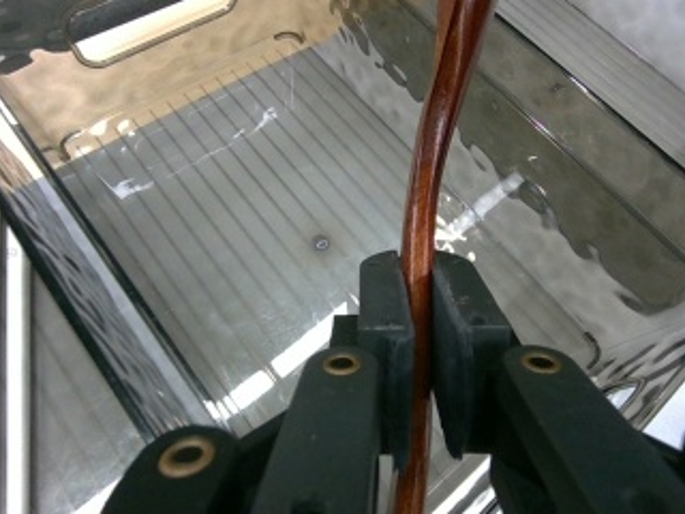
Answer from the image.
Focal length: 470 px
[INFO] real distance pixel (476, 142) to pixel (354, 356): 16.8 cm
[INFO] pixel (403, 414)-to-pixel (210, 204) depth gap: 15.7 cm
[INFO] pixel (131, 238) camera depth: 22.6 cm
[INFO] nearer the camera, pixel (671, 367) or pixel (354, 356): pixel (354, 356)
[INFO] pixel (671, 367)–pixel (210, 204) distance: 20.5 cm
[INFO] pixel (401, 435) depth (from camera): 7.9 cm
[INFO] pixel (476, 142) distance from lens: 21.3 cm
